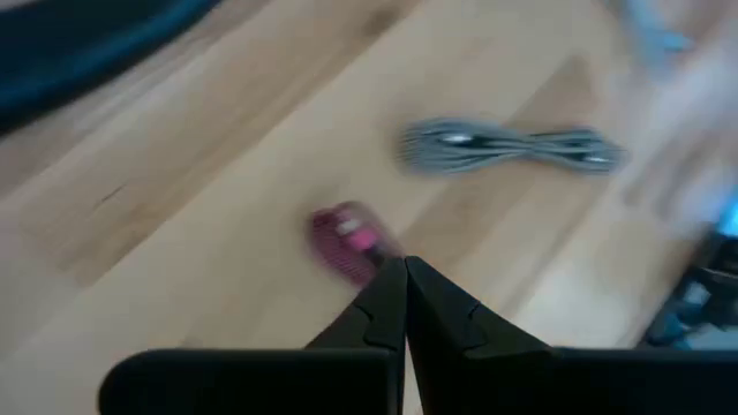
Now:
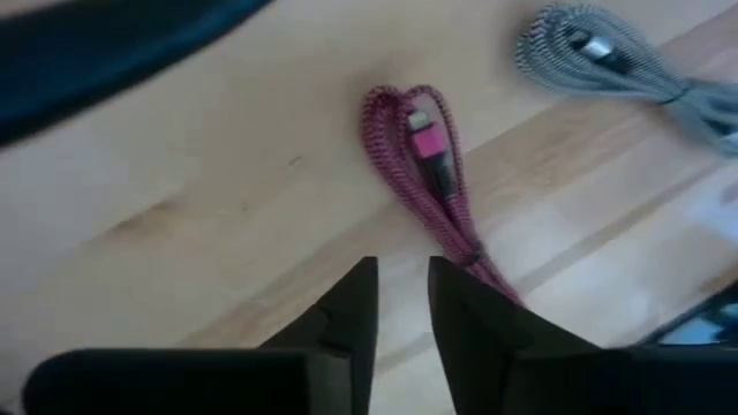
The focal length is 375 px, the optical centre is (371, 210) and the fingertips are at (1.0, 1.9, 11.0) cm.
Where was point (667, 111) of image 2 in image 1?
[538, 157]
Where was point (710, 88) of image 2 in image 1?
[554, 135]
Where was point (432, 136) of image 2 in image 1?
[365, 233]
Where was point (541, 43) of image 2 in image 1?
[420, 148]
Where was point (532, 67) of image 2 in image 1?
[422, 164]
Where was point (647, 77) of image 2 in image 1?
[500, 144]
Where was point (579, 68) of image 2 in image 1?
[454, 154]
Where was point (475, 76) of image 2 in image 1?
[385, 182]
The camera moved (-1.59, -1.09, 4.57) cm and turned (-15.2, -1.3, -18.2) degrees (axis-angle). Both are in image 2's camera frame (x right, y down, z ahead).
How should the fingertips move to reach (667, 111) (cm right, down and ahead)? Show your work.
Match in image 1: (538, 157)
Lens distortion: small
Without the rotation = (538, 157) rotated by (15.2, 1.3, 18.2) degrees = (583, 112)
Shift in x = 583 - 667 = -84 px
Pixels from centre = 583 - 371 = 212 px
Depth = (focal length × move right - pixels from centre × move ahead) / shift = (375 × (-1.59) - 212 × 4.57) / (-84) = (-596.25 - 968.84) / (-84) = -1565.09 / (-84) = 18.6 cm
Right of the camera ≈ 14.9 cm
Down from the camera ≈ -5.0 cm
From the fingertips = (right, down, depth) - fingertips = (14.9, -5.0, 18.6) - (1.0, 1.9, 11.0) = (13.9, -6.9, 7.6) cm
Is that point where the fingertips would close? no
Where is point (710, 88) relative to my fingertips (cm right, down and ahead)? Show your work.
Match in image 1: (554, 135)
Lens distortion: small
Without the rotation = (554, 135) rotated by (15.2, 1.3, 18.2) degrees = (610, 94)
Shift in x = 610 - 710 = -100 px
Pixels from centre = 610 - 371 = 239 px
Depth = (focal length × move right - pixels from centre × move ahead) / shift = (375 × (-1.59) - 239 × 4.57) / (-100) = (-596.25 - 1092.23) / (-100) = -1688.48 / (-100) = 16.9 cm
Right of the camera ≈ 15.5 cm
Down from the camera ≈ -5.6 cm
From the fingertips = (right, down, depth) - fingertips = (15.5, -5.6, 16.9) - (1.0, 1.9, 11.0) = (14.5, -7.5, 5.9) cm
Is that point where the fingertips would close? no
